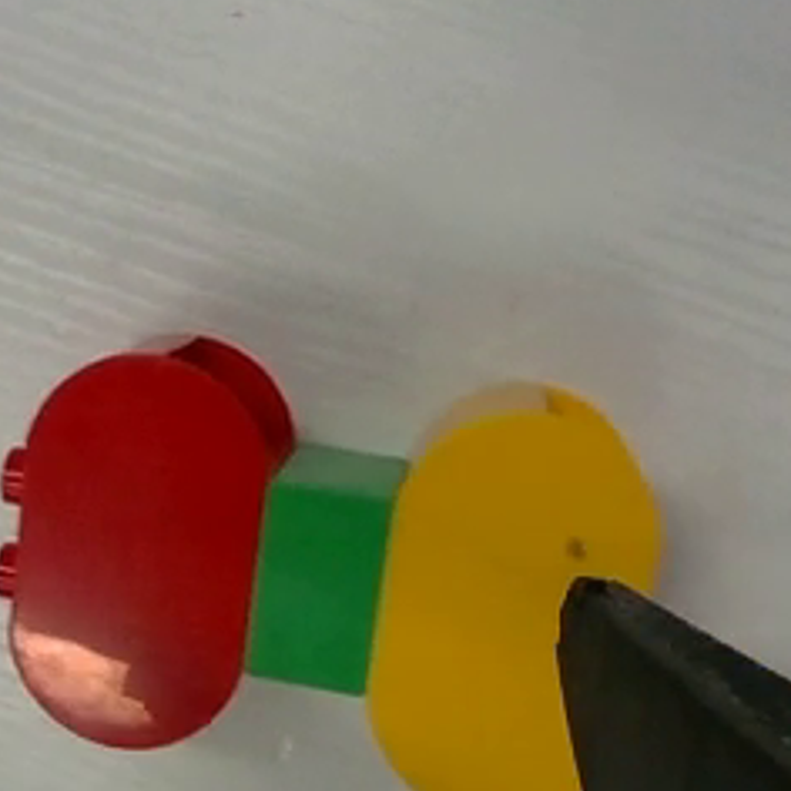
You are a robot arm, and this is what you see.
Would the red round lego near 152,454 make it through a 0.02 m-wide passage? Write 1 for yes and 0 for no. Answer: 0
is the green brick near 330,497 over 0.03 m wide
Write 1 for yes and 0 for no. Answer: 0
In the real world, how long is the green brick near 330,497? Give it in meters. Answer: 0.038 m
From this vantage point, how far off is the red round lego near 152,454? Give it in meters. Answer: 0.200 m
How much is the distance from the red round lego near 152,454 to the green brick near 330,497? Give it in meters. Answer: 0.027 m
